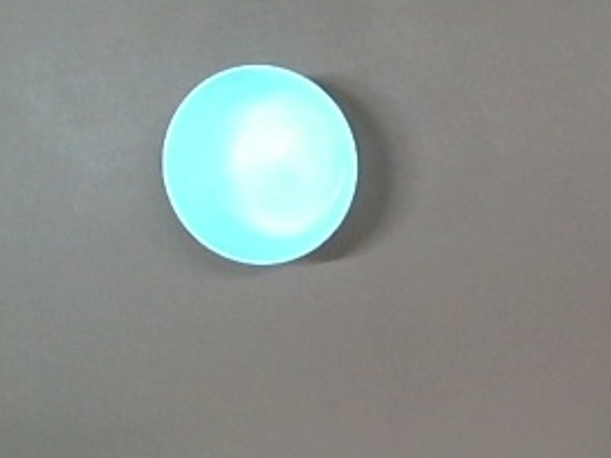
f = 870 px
Q1. What's the distance from my viewpoint to the blue bowl located at (259,165)?
A1. Maybe 22.8 inches.

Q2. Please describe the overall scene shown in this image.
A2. The image shows a single round, light turquoise bowl viewed from above on a plain grey surface. The interior of the bowl appears very bright, and a soft shadow falls along its right side. No other objects are visible.

Q3. distance from camera to the surface at (189,3)?
A3. 23.1 inches from the camera.

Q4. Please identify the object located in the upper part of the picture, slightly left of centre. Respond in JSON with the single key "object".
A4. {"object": "bowl"}

Q5. Looking at this photo, what's the depth of the surface at (228,75)?
A5. Close to 21.7 inches.

Q6. depth of the surface at (432,434)
A6. The camera is 22.5 inches from the surface at (432,434).

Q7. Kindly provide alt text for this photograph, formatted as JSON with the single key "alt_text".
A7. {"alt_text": "Overhead view of a round, light turquoise bowl on a plain grey surface."}

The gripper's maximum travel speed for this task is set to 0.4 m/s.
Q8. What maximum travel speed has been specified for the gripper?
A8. 0.4 m/s

